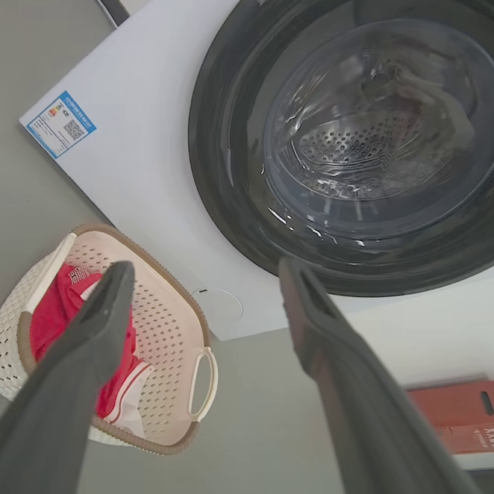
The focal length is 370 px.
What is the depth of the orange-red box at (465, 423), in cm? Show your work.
Real size ≈ 28.9 cm
Edge pixels: (460, 382), (470, 453)
Size in the image = √((470 - 460)² + (453 - 382)²) = 72 px
Distance from the camera = focal length × real size / size in the image = 370 × 28.9 / 72 = 148.5 cm
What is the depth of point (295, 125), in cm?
51.3
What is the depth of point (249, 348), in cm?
91.3
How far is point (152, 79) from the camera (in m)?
0.490
